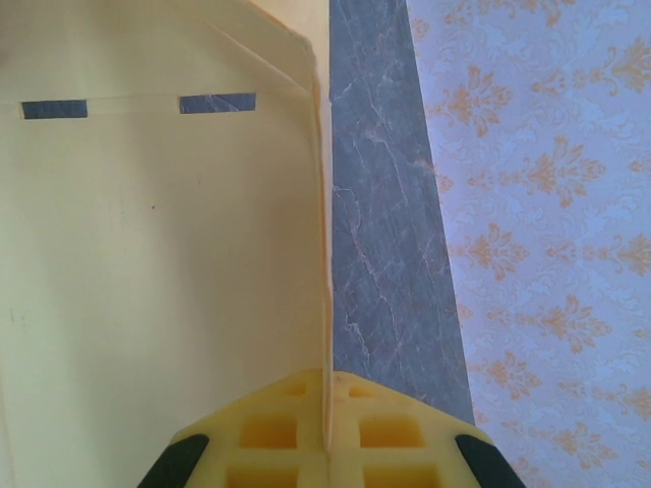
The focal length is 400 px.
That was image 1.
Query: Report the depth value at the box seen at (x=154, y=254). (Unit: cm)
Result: The depth is 14.9 cm.
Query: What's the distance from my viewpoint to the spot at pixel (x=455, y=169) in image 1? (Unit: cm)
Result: 38.0 cm or so.
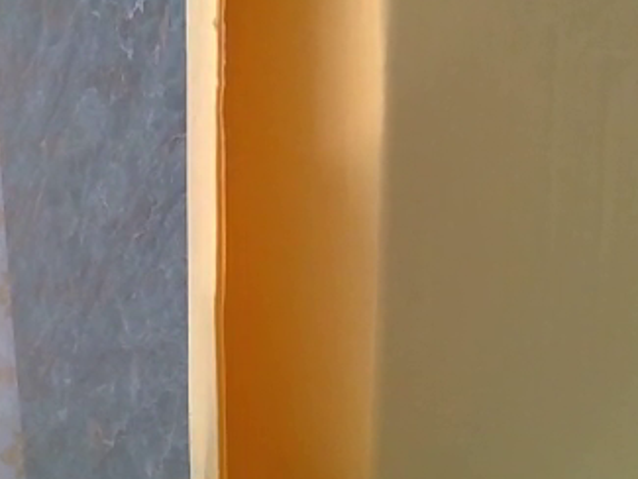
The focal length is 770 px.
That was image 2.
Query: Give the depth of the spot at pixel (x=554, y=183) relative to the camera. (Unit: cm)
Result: It's 10.2 cm away.
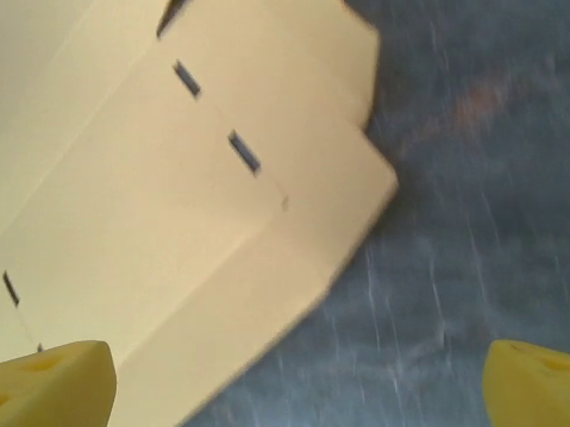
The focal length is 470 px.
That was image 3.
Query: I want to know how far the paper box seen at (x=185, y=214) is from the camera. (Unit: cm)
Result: 19.7 cm or so.
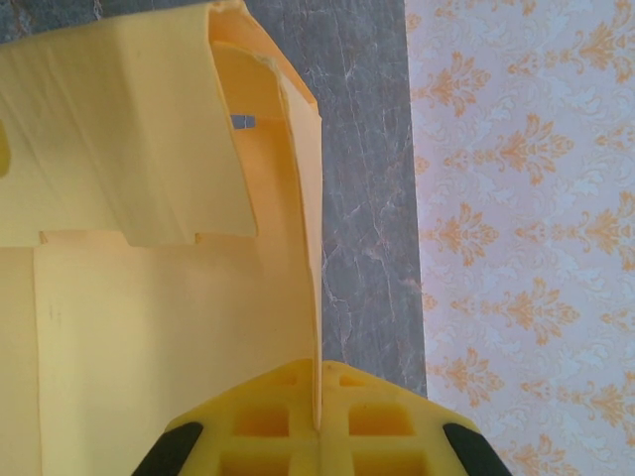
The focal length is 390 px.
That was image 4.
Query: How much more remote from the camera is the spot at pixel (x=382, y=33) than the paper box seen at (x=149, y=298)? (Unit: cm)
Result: The spot at pixel (x=382, y=33) sits 19.6 cm further back.
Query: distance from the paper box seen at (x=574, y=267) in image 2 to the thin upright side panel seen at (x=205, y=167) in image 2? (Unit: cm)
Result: roughly 5.2 cm
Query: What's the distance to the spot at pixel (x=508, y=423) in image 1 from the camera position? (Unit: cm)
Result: It's 44.8 cm away.
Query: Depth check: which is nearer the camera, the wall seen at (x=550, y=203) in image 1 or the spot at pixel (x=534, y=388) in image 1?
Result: Going with the wall seen at (x=550, y=203) in image 1.
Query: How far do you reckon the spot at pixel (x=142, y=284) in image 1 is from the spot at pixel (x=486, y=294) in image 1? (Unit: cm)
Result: I get 35.0 cm.
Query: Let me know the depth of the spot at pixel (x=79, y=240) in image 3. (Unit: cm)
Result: It's about 22.4 cm away.
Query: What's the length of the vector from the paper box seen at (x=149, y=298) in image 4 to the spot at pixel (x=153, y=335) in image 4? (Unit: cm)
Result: Just about 1.4 cm.
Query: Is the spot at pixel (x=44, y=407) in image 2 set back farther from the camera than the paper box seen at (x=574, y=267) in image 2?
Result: yep
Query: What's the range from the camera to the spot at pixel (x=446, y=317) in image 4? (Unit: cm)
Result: Depth: 39.4 cm.
